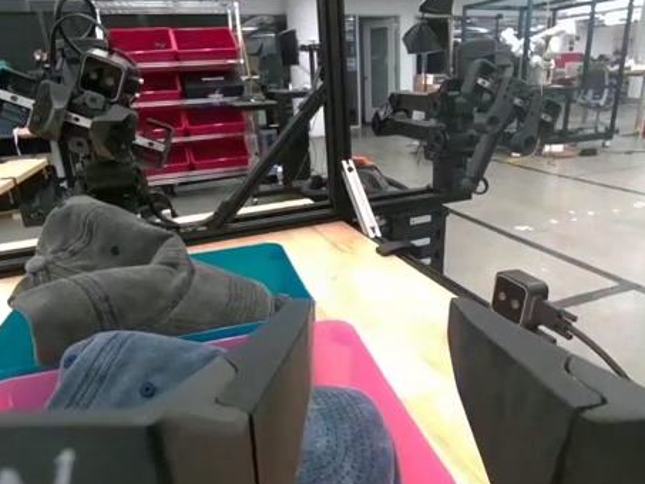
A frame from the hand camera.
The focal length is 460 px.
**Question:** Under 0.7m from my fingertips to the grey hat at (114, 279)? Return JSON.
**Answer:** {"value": true}

